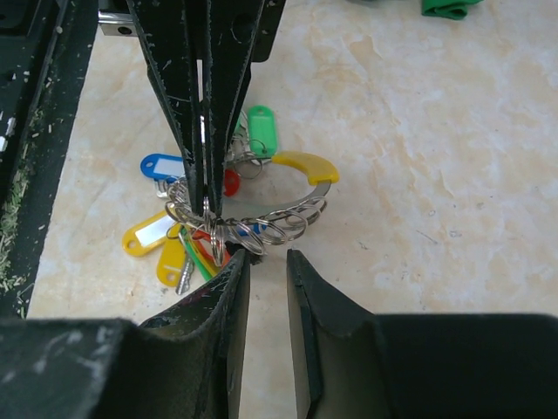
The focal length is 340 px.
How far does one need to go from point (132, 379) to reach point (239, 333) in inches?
3.05

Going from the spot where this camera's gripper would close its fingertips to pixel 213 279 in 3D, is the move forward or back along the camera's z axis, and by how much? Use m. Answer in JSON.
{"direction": "back", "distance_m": 0.040}

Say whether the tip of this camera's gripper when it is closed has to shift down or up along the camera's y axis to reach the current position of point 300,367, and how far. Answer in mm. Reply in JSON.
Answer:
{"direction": "down", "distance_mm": 26}

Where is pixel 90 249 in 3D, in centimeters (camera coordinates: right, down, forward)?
(-13.2, 2.6, 23.8)

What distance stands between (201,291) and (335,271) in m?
0.17

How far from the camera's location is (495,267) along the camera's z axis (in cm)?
27.4

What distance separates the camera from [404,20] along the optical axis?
0.35 metres

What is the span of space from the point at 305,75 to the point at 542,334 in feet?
1.01

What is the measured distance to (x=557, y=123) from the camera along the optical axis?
33.1 centimetres

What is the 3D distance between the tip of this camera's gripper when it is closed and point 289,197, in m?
0.12

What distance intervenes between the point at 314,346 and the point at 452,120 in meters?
0.31

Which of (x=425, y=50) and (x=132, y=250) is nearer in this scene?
(x=132, y=250)

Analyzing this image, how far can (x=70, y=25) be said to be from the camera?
1.022 ft

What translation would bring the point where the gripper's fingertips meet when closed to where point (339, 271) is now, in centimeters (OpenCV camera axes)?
(4.9, 2.4, 10.7)

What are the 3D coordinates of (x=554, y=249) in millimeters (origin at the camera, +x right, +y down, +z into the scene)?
(235, 31, 287)

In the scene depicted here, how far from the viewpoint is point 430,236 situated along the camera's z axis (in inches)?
10.82

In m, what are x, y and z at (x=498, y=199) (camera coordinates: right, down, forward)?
(0.191, -0.011, 0.294)

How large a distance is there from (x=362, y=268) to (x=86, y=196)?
0.21m

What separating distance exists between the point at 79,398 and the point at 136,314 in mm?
221

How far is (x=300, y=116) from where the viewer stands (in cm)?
29.4

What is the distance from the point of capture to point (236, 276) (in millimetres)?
111

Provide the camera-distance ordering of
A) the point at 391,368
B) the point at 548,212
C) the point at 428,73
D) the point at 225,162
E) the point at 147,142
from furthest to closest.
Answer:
the point at 428,73
the point at 548,212
the point at 147,142
the point at 225,162
the point at 391,368

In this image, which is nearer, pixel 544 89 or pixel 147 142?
pixel 147 142

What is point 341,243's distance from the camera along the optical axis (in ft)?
0.86

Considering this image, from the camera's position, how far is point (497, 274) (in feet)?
0.89

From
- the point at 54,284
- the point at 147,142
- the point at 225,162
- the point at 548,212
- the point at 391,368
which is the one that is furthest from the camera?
the point at 548,212

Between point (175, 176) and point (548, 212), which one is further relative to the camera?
point (548, 212)
